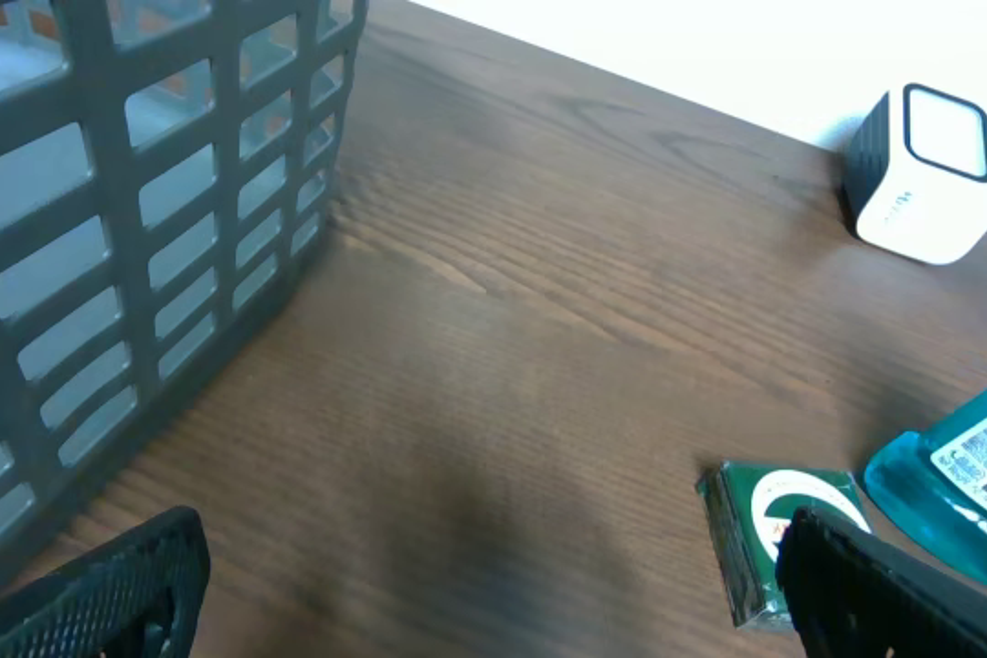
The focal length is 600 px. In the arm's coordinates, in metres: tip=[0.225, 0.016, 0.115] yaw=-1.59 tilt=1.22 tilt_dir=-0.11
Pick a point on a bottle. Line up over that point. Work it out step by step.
Bottle: pixel (967, 483)
Going straight down, the gripper lands: below the image
Offset right in the image ≈ 0.231 m
Offset up in the image ≈ 0.084 m
Image right, in the arm's axes = (cos(yaw), sin(yaw)) = (cos(-1.59), sin(-1.59)) = (-0.019, -1.000)
Image up, in the arm's axes = (-sin(yaw), cos(yaw)) = (1.000, -0.019)
Move = offset right * image right + offset up * image up = 0.231 * (-0.019, -1.000) + 0.084 * (1.000, -0.019) = (0.080, -0.233) m
Goal = tip + move = (0.225, 0.016) + (0.080, -0.233) = (0.305, -0.217) m
Length of the move = sqrt(0.080^2 + (-0.233)^2) = 0.246 m
Lined up before the move (within 0.02 m)? 0.246 >= 0.02, so no
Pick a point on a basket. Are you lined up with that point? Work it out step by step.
Basket: pixel (123, 125)
Going straight down, the gripper lands: below the image
Offset right in the image ≈ -0.080 m
Offset up in the image ≈ 0.069 m
Image right, in the arm's axes = (cos(yaw), sin(yaw)) = (cos(-1.59), sin(-1.59)) = (-0.019, -1.000)
Image up, in the arm's axes = (-sin(yaw), cos(yaw)) = (1.000, -0.019)
Move = offset right * image right + offset up * image up = -0.080 * (-0.019, -1.000) + 0.069 * (1.000, -0.019) = (0.071, 0.079) m
Goal = tip + move = (0.225, 0.016) + (0.071, 0.079) = (0.296, 0.095) m
Length of the move = sqrt(0.071^2 + 0.079^2) = 0.106 m
Lined up (within 0.02 m)? 0.106 >= 0.02, so no
